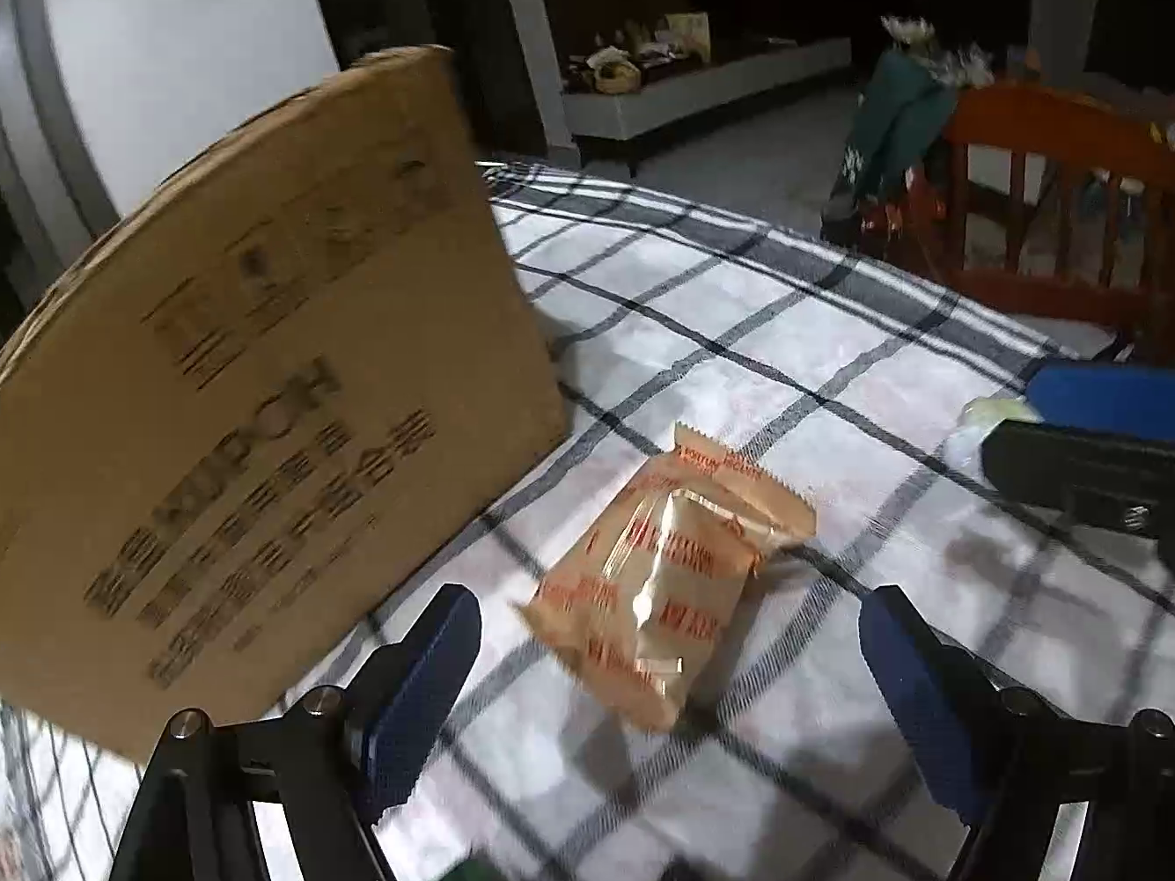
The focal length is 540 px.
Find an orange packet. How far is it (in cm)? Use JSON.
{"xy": [638, 603], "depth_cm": 13.0}
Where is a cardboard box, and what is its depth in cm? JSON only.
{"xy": [296, 369], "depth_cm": 10.9}
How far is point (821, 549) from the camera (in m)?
0.17
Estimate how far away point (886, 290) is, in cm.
24.1
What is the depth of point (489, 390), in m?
0.16
